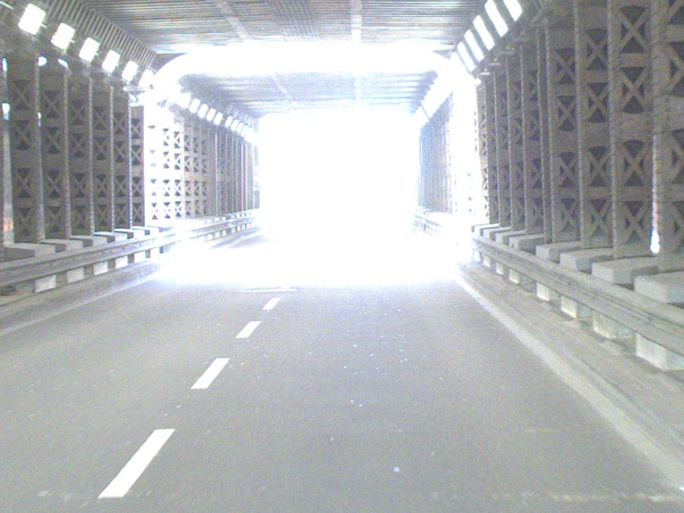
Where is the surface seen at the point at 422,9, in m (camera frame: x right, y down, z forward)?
(1.45, -4.41, 40.52)

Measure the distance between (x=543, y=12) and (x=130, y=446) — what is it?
755 inches

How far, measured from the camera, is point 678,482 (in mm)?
11862

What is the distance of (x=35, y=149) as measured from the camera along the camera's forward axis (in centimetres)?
3423

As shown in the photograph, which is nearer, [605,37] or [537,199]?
[605,37]

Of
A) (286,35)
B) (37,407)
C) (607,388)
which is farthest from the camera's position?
(286,35)

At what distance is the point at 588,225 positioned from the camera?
2910 centimetres

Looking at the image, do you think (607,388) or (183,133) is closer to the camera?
(607,388)

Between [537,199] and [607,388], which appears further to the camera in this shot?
[537,199]

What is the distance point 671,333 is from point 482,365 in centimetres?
318

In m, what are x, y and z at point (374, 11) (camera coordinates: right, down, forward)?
(0.60, -4.46, 41.32)

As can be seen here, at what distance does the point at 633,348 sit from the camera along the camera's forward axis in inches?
739

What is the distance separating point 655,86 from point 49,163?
47.6 feet

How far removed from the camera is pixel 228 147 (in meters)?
73.3

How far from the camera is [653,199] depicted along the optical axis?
72.8 feet

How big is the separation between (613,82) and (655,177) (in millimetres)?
3486

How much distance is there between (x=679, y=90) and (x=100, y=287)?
53.3 ft

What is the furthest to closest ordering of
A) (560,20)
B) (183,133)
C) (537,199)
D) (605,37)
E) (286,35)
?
1. (183,133)
2. (286,35)
3. (537,199)
4. (560,20)
5. (605,37)

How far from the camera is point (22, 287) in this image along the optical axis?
2837 cm

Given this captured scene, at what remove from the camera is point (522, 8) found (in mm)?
35256

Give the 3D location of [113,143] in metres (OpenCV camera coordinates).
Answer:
(-4.49, -2.21, 44.59)

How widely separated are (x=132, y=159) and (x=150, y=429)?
30.7 metres

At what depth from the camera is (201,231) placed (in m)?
56.6
